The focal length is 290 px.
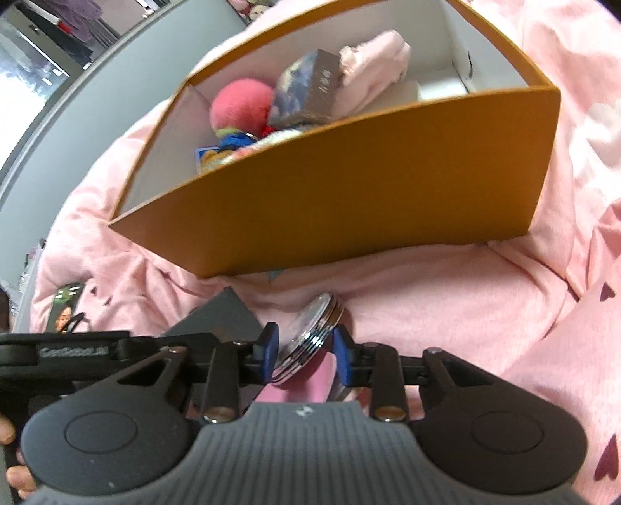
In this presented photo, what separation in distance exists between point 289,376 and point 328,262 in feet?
0.335

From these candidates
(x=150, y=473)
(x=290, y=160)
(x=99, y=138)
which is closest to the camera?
(x=150, y=473)

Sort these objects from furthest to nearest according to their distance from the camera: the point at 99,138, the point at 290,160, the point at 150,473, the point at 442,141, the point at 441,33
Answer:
the point at 99,138
the point at 441,33
the point at 290,160
the point at 442,141
the point at 150,473

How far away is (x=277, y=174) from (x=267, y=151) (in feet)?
0.050

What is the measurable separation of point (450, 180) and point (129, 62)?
1747mm

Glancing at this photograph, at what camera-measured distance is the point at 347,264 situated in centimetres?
20.6

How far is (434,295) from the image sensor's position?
0.162m

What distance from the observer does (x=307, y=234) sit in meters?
0.182

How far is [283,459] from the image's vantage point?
0.042 meters

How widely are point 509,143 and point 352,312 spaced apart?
13.7cm

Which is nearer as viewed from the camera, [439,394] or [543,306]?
[439,394]

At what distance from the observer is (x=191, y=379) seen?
86 millimetres

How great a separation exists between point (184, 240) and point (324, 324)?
0.410 feet

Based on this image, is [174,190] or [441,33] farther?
[441,33]

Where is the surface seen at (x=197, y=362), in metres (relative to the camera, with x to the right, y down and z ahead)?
(-0.036, 0.034, 0.088)

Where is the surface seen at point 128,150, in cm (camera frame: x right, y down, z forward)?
(-27.8, -17.5, 37.3)

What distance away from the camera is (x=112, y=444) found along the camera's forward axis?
0.124 ft

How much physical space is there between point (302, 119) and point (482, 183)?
5.66 inches

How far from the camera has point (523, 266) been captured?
0.454ft

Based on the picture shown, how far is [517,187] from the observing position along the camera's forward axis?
4.57 inches

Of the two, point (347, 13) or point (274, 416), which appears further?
point (347, 13)

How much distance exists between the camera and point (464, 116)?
0.088m

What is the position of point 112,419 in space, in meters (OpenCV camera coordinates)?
(-0.041, 0.033, 0.044)
